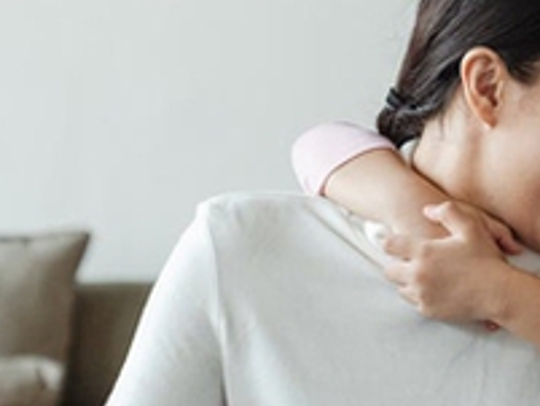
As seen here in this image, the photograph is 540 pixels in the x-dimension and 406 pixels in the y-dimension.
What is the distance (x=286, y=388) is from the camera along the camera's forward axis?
1.70 metres

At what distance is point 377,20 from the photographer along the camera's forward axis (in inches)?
143

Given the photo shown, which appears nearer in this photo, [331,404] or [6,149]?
[331,404]

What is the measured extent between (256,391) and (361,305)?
10cm

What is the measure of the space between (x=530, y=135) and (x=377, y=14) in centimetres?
194

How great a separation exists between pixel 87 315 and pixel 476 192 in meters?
1.74

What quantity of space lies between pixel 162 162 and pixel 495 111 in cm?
198

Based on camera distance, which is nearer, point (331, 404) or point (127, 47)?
point (331, 404)

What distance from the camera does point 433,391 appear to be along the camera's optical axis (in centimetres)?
169

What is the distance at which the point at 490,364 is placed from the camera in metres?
1.70

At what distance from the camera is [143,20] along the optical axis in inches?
145

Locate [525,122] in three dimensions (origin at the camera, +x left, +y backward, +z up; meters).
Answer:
(-0.19, -1.71, 0.06)

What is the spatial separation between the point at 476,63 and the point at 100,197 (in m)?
2.02

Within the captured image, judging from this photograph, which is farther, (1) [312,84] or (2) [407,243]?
(1) [312,84]

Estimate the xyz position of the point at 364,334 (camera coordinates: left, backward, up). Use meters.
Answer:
(-0.07, -1.71, -0.10)

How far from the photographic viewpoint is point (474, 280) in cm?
164

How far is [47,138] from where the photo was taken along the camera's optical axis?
12.2 feet

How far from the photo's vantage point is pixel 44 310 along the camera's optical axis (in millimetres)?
3343

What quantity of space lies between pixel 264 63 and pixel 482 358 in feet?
6.53

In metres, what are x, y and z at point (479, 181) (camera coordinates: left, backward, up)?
(-0.16, -1.75, 0.02)

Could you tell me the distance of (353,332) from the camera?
5.62 ft
